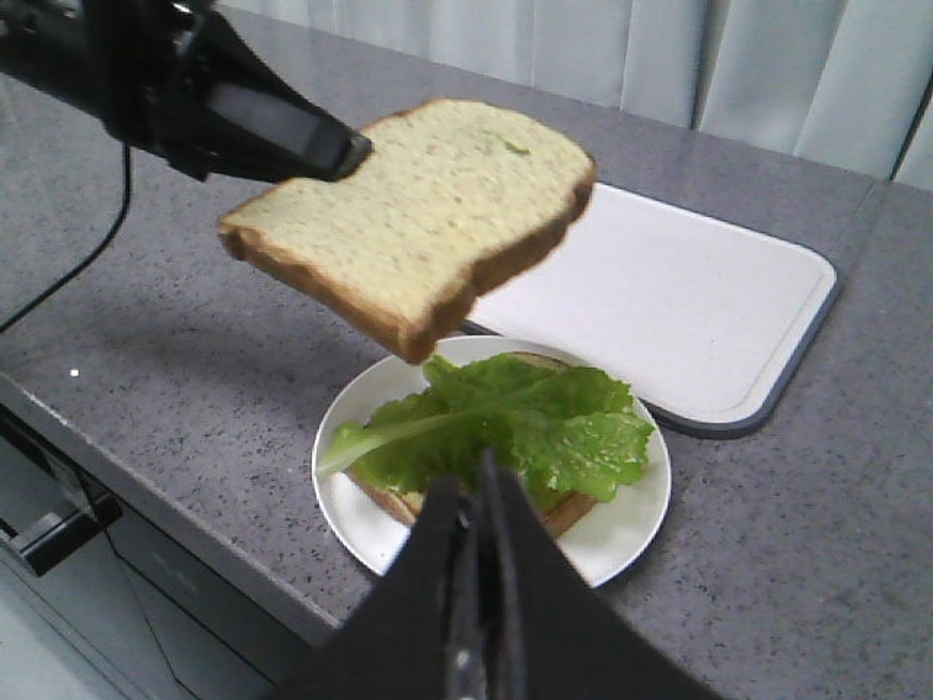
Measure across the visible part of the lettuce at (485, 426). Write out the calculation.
Real size ≈ 13.8 cm
Endpoints: (372, 416), (647, 441)
Apparent size = √((647 - 372)² + (441 - 416)²) = 276 px
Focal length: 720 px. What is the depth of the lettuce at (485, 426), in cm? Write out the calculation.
Distance from the camera = focal length × real size / apparent size = 720 × 13.8 / 276 = 36.0 cm
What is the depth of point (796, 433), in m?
0.42
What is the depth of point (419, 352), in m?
0.26
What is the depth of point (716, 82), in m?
0.72
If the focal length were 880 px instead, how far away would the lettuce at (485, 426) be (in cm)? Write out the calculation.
Distance from the camera = focal length × real size / apparent size = 880 × 13.8 / 276 = 44.0 cm
